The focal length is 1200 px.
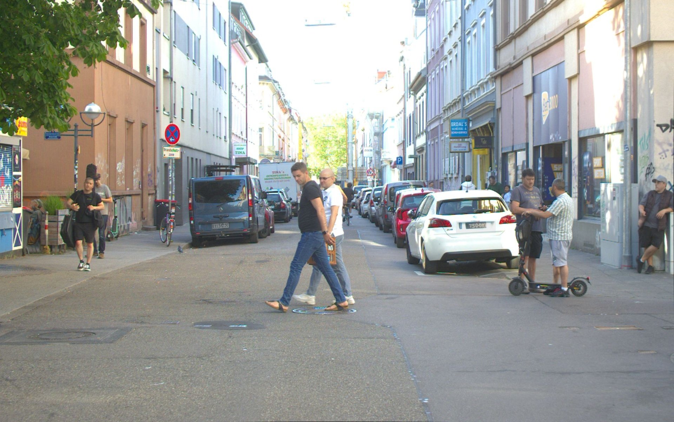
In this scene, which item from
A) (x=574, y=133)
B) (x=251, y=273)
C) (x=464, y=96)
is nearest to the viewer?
(x=251, y=273)

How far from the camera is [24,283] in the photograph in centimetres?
1826

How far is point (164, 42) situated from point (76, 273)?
23.4 meters

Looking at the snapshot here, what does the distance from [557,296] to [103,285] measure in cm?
685

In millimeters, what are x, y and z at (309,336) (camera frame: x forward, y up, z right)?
(12194, -1308, -253)

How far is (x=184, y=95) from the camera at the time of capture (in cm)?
4716

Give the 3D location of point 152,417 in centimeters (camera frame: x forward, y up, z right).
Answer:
(797, -139, -121)

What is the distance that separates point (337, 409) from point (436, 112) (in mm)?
64822

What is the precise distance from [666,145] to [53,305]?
1082 centimetres

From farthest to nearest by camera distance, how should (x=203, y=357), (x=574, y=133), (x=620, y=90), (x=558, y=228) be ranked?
(x=574, y=133) > (x=620, y=90) > (x=558, y=228) > (x=203, y=357)

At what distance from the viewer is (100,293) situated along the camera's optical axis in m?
17.2

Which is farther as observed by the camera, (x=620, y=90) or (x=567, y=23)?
(x=567, y=23)

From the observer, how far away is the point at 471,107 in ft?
167

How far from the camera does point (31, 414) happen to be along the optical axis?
8129mm

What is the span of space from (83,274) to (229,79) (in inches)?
1880

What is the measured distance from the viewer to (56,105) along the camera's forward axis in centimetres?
2097

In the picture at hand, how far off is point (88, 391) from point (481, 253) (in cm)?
1297

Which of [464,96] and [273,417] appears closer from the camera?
[273,417]

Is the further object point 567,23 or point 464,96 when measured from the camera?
point 464,96

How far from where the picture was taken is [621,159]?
78.5ft

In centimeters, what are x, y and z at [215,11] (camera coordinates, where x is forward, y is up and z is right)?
(5990, 964, -594)

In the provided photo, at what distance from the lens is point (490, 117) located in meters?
43.8

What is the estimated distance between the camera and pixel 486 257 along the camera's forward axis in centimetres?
2162
